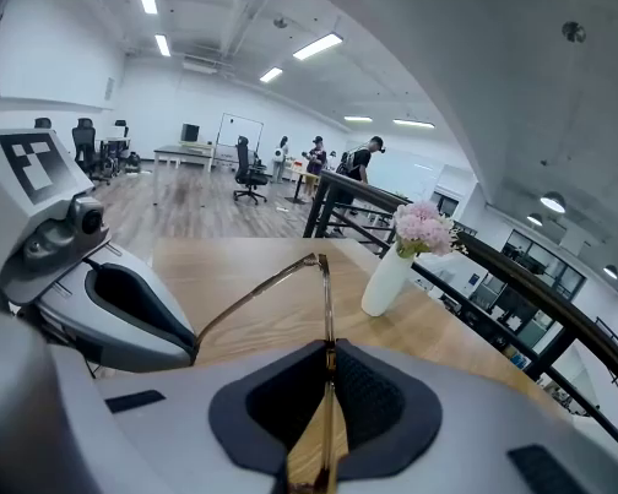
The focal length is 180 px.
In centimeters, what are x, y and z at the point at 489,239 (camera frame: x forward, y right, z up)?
(401.0, 534.6, 24.0)

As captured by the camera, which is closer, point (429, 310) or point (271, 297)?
point (271, 297)

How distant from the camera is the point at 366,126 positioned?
4954 mm

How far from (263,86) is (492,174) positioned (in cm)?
635.4

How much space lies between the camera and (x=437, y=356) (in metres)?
0.341

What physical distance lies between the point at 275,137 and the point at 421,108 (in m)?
4.001

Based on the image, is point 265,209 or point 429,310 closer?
point 429,310

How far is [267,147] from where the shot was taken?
512.4 cm

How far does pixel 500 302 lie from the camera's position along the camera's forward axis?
11.874 ft

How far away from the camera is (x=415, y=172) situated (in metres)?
4.208

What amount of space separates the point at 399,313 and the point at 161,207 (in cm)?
308.7

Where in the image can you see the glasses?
[326, 300]

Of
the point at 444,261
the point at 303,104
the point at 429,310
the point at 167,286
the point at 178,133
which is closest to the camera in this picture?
the point at 167,286

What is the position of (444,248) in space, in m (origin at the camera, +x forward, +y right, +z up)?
(0.273, 0.236, -0.002)

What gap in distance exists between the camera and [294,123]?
505.9 cm

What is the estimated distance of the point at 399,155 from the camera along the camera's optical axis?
14.593ft

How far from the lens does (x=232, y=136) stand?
4.700m

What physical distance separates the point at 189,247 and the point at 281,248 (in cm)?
28.1
